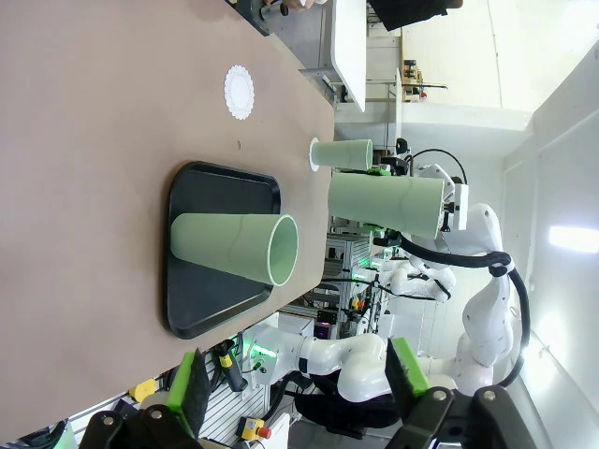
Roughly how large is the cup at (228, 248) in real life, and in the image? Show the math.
Actual size ≈ 17.0 cm
Edges: (170, 248), (296, 250)
Size in pixels = sqrt((296 - 170)^2 + (250 - 248)^2) = 126 px
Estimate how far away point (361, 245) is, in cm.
260.7
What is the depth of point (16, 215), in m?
0.232
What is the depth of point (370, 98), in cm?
396.8
